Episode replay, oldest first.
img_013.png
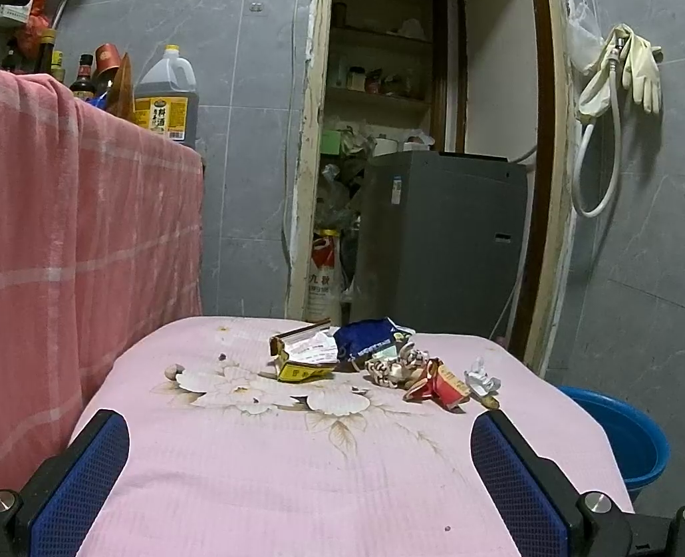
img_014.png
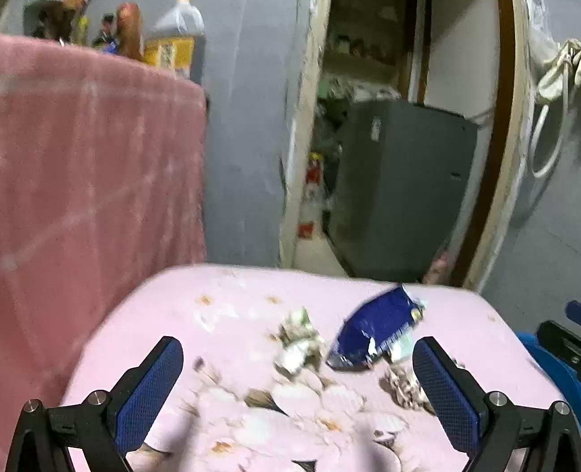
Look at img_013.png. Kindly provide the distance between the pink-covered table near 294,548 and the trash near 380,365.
223 mm.
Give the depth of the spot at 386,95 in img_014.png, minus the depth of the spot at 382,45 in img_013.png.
-334 mm.
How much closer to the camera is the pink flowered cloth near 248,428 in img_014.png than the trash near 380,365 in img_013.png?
246 mm.
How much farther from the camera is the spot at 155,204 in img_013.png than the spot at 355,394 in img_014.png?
314 mm.
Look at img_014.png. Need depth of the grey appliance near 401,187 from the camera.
1069 mm.
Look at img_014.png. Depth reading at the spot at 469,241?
893 mm.
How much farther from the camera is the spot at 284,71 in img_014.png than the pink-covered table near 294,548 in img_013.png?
394 mm.
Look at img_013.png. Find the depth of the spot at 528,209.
1429 mm.
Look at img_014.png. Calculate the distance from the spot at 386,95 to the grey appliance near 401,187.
1077 mm.
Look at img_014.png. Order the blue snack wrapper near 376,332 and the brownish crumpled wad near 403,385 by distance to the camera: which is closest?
The brownish crumpled wad.
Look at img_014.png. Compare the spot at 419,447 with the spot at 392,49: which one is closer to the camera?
The spot at 419,447.
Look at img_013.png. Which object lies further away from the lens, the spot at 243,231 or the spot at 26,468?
The spot at 243,231.
